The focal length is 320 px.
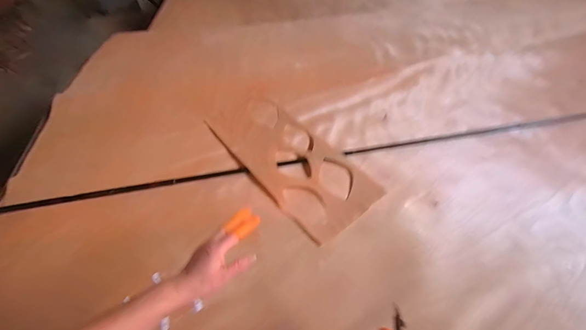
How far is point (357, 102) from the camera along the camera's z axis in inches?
43.00

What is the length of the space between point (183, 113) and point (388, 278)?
0.842 meters

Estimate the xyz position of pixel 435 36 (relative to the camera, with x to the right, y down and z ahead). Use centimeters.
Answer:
(59.1, -53.4, 132.3)

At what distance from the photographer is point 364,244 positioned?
0.753 meters

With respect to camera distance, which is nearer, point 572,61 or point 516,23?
point 572,61

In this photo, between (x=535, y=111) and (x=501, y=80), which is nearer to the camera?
(x=535, y=111)

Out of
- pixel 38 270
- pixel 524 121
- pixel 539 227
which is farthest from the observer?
pixel 524 121

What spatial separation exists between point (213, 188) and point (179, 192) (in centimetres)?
9.6

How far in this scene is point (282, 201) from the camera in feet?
2.725

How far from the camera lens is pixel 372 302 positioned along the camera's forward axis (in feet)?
2.201

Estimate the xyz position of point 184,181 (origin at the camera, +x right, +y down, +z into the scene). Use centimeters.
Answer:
(-31.2, 4.8, 91.9)

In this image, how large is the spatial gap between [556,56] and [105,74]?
6.253 feet

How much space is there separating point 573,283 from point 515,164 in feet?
1.052

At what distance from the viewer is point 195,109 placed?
1.138 metres

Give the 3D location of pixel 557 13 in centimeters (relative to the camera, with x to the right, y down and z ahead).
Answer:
(120.7, -69.0, 145.1)

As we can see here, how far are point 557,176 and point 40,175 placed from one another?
1504 mm

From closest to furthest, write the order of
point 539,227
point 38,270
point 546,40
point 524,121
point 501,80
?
point 539,227
point 38,270
point 524,121
point 501,80
point 546,40

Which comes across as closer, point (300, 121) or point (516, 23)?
point (300, 121)

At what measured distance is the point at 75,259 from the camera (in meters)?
0.816

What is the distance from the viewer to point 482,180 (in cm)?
84.3

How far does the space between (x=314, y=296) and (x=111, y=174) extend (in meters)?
0.784

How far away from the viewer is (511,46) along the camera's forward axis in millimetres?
1284

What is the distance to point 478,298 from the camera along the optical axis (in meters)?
0.669
